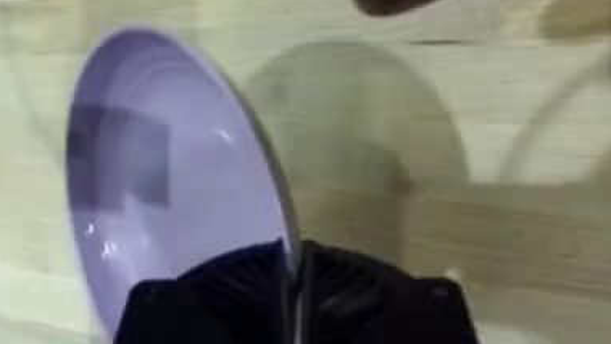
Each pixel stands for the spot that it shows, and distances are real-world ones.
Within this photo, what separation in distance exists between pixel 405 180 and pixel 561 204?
0.09m

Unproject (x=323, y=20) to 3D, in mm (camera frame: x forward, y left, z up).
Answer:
(377, -11, 95)

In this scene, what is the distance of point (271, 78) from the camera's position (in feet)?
1.30

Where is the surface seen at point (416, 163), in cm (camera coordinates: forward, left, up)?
(35.5, -6.6, 0.5)

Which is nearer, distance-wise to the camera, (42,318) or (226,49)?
(226,49)

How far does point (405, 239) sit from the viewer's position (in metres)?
0.36

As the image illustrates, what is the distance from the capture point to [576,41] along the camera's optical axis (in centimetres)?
31.5

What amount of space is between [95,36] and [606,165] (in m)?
0.37

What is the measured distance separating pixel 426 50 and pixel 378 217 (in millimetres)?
103

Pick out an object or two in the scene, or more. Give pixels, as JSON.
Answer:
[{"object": "plate", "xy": [170, 184]}]

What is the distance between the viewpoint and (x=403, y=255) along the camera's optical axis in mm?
361

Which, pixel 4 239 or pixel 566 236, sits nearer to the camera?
pixel 566 236

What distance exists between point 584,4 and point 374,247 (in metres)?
0.18

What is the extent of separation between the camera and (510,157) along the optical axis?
0.33 metres

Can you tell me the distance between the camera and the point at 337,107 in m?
0.38

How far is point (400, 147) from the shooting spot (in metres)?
0.36

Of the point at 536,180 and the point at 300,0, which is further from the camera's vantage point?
the point at 300,0

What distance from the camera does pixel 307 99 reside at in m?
0.39
